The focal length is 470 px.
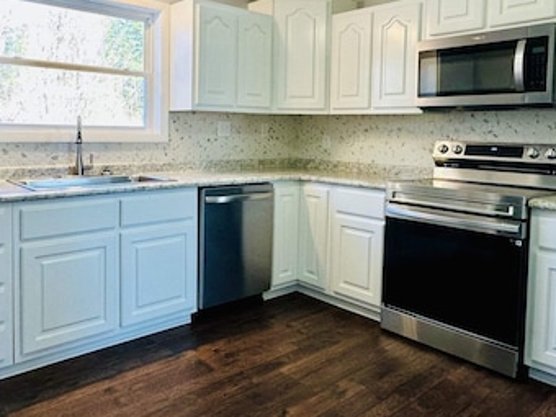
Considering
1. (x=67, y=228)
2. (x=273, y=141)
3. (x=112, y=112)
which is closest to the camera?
(x=67, y=228)

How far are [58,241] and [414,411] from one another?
1845 millimetres

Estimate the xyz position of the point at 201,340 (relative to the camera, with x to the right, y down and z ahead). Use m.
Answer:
(-0.46, 0.75, 2.84)

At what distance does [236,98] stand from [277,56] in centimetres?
52

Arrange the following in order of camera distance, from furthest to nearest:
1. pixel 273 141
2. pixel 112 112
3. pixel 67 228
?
pixel 273 141
pixel 112 112
pixel 67 228

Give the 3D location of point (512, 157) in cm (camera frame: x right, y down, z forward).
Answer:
(138, -32, 295)

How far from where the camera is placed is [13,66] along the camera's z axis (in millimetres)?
2678

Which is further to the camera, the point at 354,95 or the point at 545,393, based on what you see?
the point at 354,95

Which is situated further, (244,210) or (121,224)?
(244,210)

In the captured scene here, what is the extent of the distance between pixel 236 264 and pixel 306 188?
2.49 feet

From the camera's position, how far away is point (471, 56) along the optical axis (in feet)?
9.11

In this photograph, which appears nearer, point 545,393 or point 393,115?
point 545,393

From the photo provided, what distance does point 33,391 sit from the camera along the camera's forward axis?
223cm

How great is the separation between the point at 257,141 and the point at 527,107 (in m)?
2.05

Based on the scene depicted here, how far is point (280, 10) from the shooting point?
3.51 m

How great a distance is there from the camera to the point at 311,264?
11.6 feet

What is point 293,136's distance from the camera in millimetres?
4314

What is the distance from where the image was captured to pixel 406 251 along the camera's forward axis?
294 centimetres

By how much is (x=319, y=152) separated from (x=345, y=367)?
2.03 m

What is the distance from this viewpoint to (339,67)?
351cm

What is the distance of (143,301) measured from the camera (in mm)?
2758

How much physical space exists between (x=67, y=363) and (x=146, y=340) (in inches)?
17.7

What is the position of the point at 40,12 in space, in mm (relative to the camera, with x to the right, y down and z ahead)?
(-1503, -1236, 2729)
